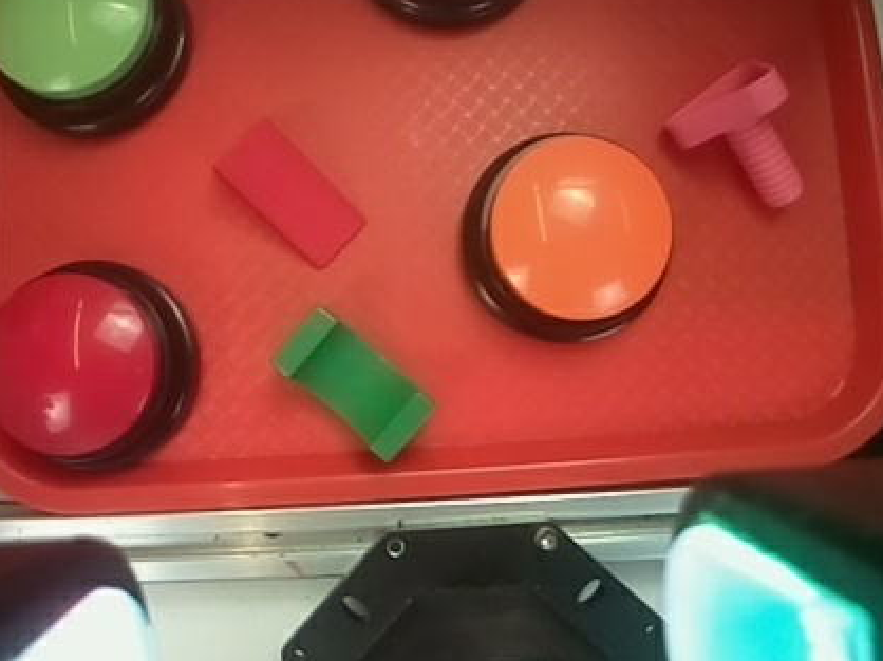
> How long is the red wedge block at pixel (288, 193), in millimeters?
65 millimeters
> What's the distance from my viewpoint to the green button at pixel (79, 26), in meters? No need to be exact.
0.27 meters
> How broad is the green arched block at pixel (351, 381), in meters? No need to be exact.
0.03 meters
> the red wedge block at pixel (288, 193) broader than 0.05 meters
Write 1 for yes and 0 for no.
0
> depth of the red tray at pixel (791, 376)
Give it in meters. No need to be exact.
0.30 meters
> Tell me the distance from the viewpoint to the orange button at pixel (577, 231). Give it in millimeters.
269 millimeters
